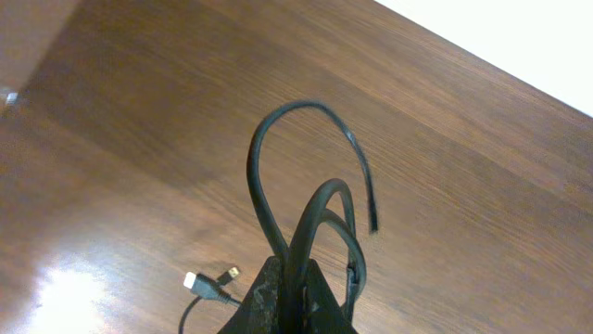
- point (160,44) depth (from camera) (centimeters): 47.4
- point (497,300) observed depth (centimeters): 45.3
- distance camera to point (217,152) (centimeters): 45.9
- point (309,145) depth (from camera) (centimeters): 46.6
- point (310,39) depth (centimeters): 48.6
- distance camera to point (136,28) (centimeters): 47.5
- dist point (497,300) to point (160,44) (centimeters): 65.5
